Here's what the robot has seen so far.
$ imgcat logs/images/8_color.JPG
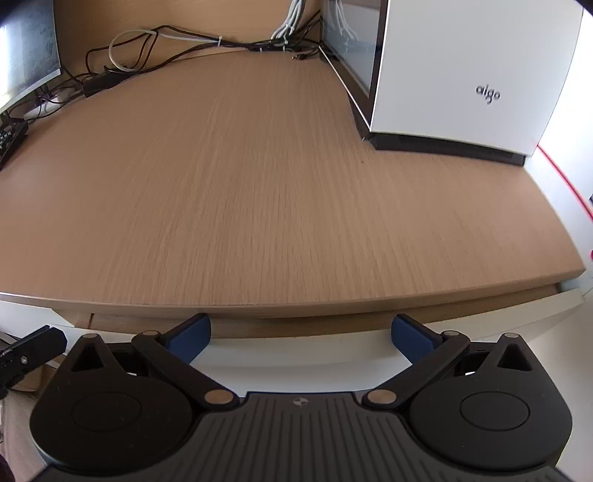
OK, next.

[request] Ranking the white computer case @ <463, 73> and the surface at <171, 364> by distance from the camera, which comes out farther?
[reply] the white computer case @ <463, 73>
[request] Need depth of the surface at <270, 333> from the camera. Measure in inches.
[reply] 5.5 in
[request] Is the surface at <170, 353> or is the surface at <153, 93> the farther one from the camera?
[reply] the surface at <153, 93>
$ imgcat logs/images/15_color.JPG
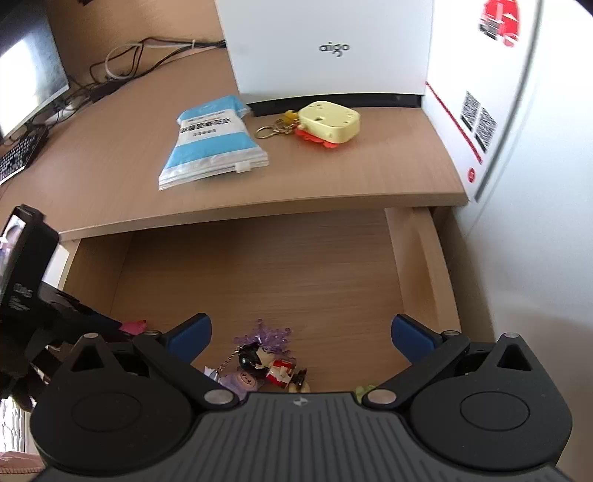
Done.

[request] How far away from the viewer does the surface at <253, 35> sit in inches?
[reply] 7.6 in
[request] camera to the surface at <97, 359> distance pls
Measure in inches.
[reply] 2.5 in
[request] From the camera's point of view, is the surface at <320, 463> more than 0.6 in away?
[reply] yes
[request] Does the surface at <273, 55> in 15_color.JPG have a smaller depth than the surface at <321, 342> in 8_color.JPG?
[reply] no
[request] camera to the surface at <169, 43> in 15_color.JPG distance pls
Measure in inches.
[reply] 16.9 in
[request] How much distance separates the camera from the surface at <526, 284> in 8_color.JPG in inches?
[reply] 5.8 in
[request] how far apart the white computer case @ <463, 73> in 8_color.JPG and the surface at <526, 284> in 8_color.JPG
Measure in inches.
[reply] 6.7 in
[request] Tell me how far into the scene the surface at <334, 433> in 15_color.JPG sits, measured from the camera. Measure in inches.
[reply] 1.8 in
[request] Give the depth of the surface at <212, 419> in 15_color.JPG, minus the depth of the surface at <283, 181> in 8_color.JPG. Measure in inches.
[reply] -5.8 in
